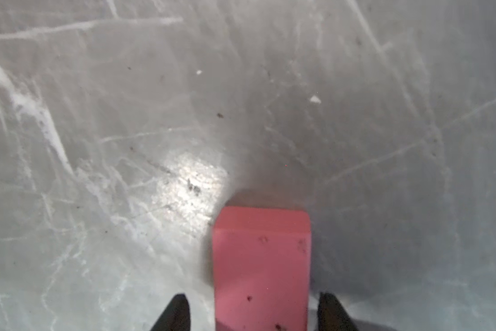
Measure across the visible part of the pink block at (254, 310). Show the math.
Real size ≈ 2.8 cm
Opposite edges: (215, 309), (307, 312)
Size in the image = √((307 - 215)² + (312 - 309)²) = 92 px
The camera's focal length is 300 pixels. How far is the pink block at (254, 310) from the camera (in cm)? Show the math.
Distance = focal length · real size / size in the image = 300 · 2.8 / 92 = 9.1 cm
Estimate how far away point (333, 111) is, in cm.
9.1
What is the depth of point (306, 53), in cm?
8.8
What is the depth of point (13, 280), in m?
0.120
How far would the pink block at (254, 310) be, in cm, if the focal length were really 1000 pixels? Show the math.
Distance = focal length · real size / size in the image = 1000 · 2.8 / 92 = 30.4 cm
